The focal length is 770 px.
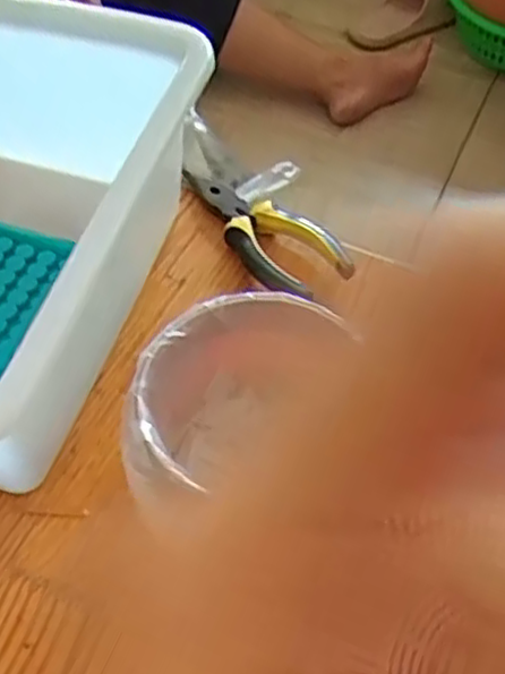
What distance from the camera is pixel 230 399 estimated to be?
416 millimetres

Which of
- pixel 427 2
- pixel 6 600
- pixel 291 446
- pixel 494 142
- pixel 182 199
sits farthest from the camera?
pixel 427 2

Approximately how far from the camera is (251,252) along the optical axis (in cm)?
49.0

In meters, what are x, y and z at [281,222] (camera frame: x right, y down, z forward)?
(0.019, -0.072, 0.509)

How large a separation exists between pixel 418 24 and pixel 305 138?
380 millimetres

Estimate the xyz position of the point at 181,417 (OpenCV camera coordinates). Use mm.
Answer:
(-38, 44, 415)

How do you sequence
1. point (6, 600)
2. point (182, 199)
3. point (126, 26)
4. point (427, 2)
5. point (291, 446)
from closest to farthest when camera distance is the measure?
point (6, 600), point (291, 446), point (126, 26), point (182, 199), point (427, 2)

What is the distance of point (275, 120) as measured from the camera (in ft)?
4.519

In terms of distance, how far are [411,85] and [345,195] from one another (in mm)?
261

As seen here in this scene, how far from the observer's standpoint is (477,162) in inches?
52.29

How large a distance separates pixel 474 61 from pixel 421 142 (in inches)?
7.21

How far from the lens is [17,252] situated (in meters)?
0.491

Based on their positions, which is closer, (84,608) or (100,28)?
(84,608)

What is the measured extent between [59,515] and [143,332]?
0.127m

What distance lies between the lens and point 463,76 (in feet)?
4.701

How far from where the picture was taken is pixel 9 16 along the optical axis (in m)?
0.483

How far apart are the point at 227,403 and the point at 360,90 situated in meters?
1.079

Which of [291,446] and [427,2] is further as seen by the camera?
[427,2]

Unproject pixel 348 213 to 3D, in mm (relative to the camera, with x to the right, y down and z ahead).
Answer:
(158, -199, 1292)

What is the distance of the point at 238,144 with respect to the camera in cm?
144.5

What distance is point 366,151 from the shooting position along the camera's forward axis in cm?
140.7

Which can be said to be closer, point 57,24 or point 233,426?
point 233,426
